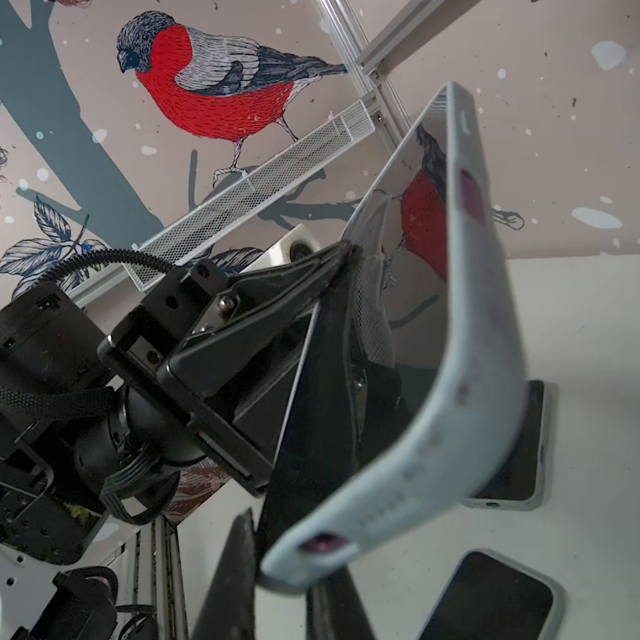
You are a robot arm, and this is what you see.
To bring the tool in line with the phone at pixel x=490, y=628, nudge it right.
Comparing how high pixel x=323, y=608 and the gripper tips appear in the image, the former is lower.
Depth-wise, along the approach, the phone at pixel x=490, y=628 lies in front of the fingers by 10.3 cm.
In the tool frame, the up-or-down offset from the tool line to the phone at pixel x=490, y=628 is 23.2 cm down.
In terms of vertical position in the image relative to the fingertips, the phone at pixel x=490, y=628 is further down.
